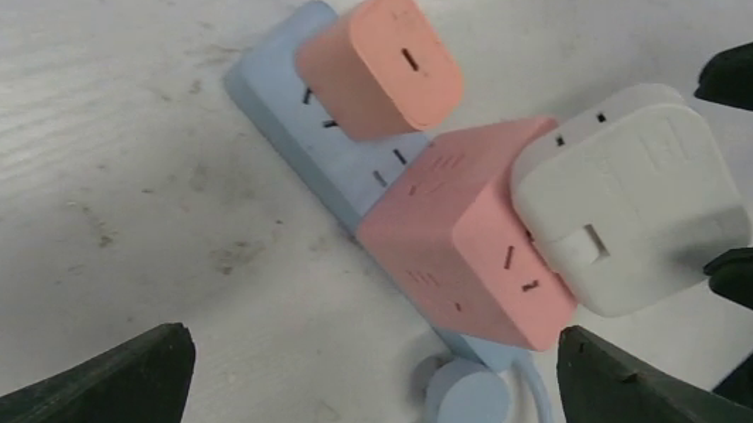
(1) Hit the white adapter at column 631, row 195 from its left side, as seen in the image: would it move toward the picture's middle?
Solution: no
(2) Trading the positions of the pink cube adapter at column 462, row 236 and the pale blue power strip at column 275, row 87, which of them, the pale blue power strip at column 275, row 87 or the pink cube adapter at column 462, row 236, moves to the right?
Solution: the pale blue power strip
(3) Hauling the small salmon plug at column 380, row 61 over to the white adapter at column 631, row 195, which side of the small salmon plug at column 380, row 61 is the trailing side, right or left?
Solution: left
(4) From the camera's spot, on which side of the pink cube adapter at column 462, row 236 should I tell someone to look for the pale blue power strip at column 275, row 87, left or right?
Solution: left
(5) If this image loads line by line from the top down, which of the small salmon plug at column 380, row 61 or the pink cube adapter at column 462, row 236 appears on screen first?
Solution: the small salmon plug
